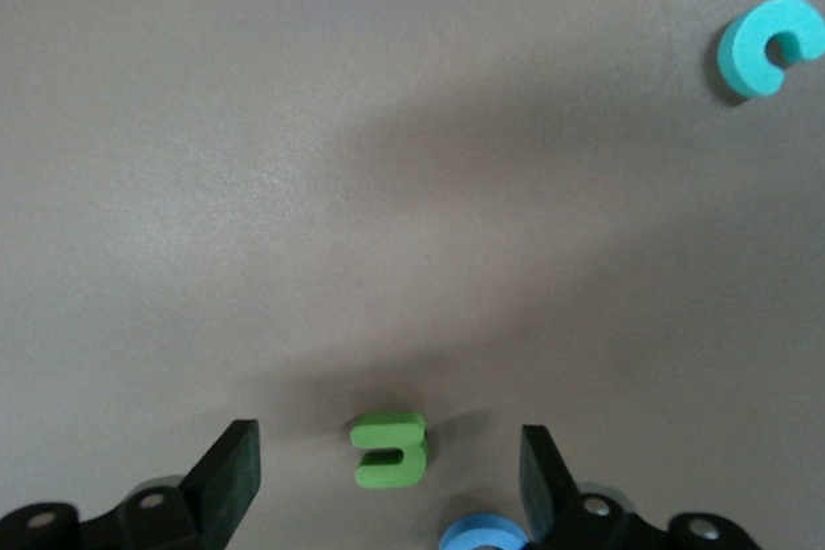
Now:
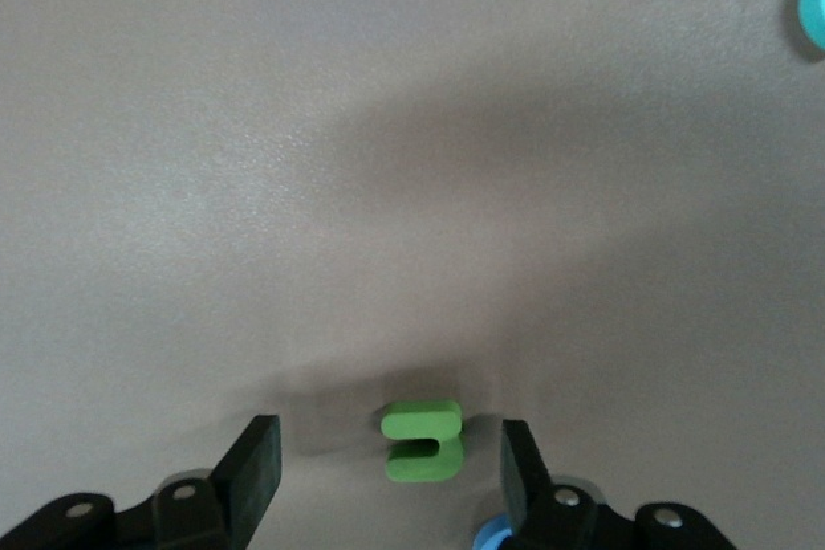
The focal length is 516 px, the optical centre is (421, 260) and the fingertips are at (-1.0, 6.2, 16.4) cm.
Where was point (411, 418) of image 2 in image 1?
[378, 429]
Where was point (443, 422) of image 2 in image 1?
[407, 433]
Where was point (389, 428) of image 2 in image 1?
[357, 439]
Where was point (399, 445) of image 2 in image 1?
[368, 454]
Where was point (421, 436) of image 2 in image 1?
[386, 446]
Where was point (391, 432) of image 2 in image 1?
[359, 442]
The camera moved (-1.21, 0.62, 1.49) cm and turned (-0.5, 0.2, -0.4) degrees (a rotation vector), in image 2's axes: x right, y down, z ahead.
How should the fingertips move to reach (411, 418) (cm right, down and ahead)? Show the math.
Match in image 1: (378, 429)
Lens distortion: small
Corrected for the turn = (378, 429) rotated by (0.5, -0.2, 0.4) degrees = (375, 424)
Shift in x = 375 - 411 = -36 px
Pixels from centre = 375 - 421 = -46 px
Depth = (focal length * move right - pixels from centre * move ahead) / shift = (516 * (-1.21) - (-46) * 1.49) / (-36) = (-624.36 - (-68.54)) / (-36) = -555.82 / (-36) = 15.4 cm
Right of the camera = (x - centre x) * depth / focal length = (411 - 421) * 15.4 / 516 = -0.3 cm
Down from the camera = (y - centre y) * depth / focal length = (418 - 260) * 15.4 / 516 = 4.7 cm
Offset = (right, down, depth) - fingertips = (-0.3, 4.7, 15.4) - (-1.0, 6.2, 16.4) = (0.7, -1.5, -1.0) cm
Is that point where the fingertips would close? maybe
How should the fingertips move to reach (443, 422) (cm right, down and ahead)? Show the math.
Match in image 1: (407, 433)
Lens distortion: small
Corrected for the turn = (407, 433) rotated by (0.5, -0.2, 0.4) degrees = (404, 428)
Shift in x = 404 - 443 = -39 px
Pixels from centre = 404 - 421 = -17 px
Depth = (focal length * move right - pixels from centre * move ahead) / shift = (516 * (-1.21) - (-17) * 1.49) / (-39) = (-624.36 - (-25.33)) / (-39) = -599.03 / (-39) = 15.4 cm
Right of the camera = (x - centre x) * depth / focal length = (443 - 421) * 15.4 / 516 = 0.7 cm
Down from the camera = (y - centre y) * depth / focal length = (422 - 260) * 15.4 / 516 = 4.8 cm
Offset = (right, down, depth) - fingertips = (0.7, 4.8, 15.4) - (-1.0, 6.2, 16.4) = (1.7, -1.4, -1.0) cm
Is that point where the fingertips would close? maybe
